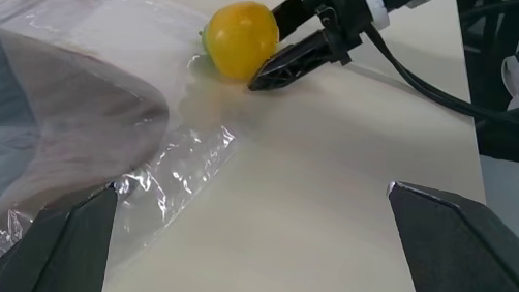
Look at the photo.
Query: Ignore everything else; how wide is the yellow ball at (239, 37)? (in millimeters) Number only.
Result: 62
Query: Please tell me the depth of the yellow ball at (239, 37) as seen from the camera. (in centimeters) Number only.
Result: 32.1
